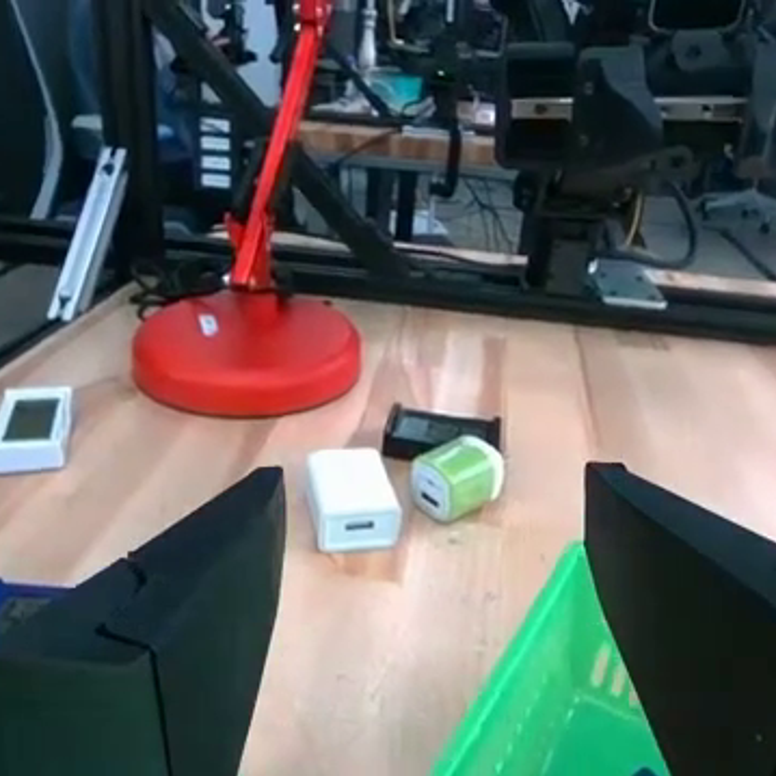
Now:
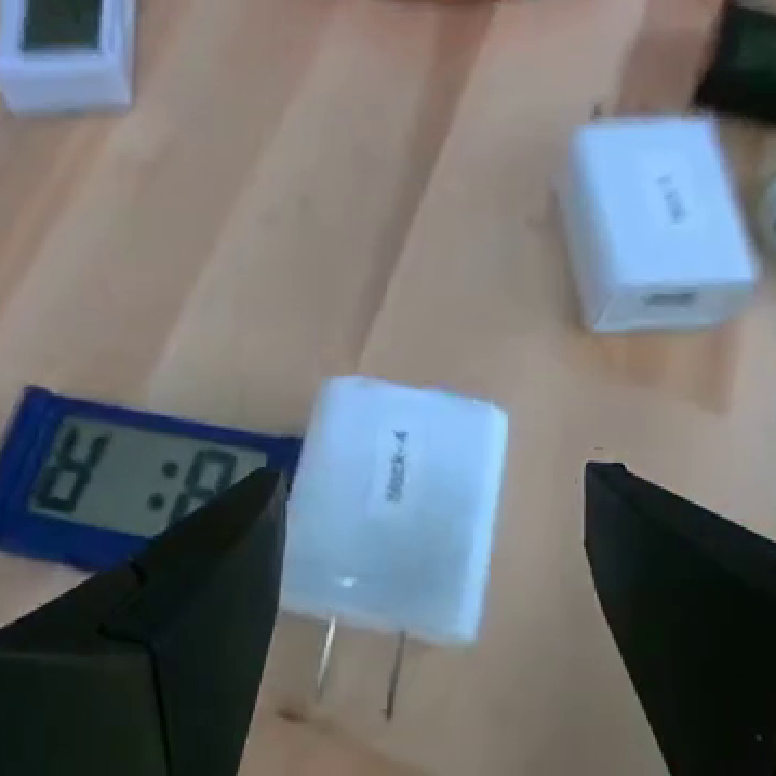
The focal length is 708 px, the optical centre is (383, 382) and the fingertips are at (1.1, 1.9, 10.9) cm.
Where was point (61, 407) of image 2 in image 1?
[9, 589]
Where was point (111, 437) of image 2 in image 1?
[37, 602]
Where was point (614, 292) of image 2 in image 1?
[327, 519]
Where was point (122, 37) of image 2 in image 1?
[63, 433]
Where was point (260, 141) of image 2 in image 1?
[139, 481]
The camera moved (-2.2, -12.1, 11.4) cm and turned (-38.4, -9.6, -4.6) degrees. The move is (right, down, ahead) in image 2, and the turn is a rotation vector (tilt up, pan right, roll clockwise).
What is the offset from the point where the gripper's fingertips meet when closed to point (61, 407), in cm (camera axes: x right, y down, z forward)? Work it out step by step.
In image 1: (9, 589)
Lens distortion: small
With the camera's turn undone = (9, 589) rotated by (38.4, 9.6, 4.6) degrees = (144, 70)
Parallax in y = 70 - 407 = -337 px
Pixels from centre = 70 - 382 = -312 px
Depth = (focal length · move down - pixels from centre · move ahead) / parallax = (708 · (-12.1) - (-312) · 11.4) / (-337) = (-8566.8 - (-3556.8)) / (-337) = -5010 / (-337) = 14.9 cm
Right of the camera = (x - centre x) · depth / focal length = (61 - 383) · 14.9 / 708 = -6.8 cm
Down from the camera = (y - centre y) · depth / focal length = (407 - 382) · 14.9 / 708 = 0.5 cm
From the fingertips = (right, down, depth) - fingertips = (-6.8, 0.5, 14.9) - (1.1, 1.9, 10.9) = (-7.9, -1.4, 4.0) cm
Between the fingers? no
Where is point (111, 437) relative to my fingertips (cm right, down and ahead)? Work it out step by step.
In image 1: (37, 602)
Lens distortion: small
With the camera's turn undone = (37, 602) rotated by (38.4, 9.6, 4.6) degrees = (172, 85)
Parallax in y = 85 - 437 = -352 px
Pixels from centre = 85 - 382 = -297 px
Depth = (focal length · move down - pixels from centre · move ahead) / parallax = (708 · (-12.1) - (-297) · 11.4) / (-352) = (-8566.8 - (-3385.8)) / (-352) = -5181 / (-352) = 14.7 cm
Right of the camera = (x - centre x) · depth / focal length = (111 - 383) · 14.7 / 708 = -5.6 cm
Down from the camera = (y - centre y) · depth / focal length = (437 - 382) · 14.7 / 708 = 1.1 cm
From the fingertips = (right, down, depth) - fingertips = (-5.6, 1.1, 14.7) - (1.1, 1.9, 10.9) = (-6.7, -0.8, 3.8) cm
Between the fingers? no
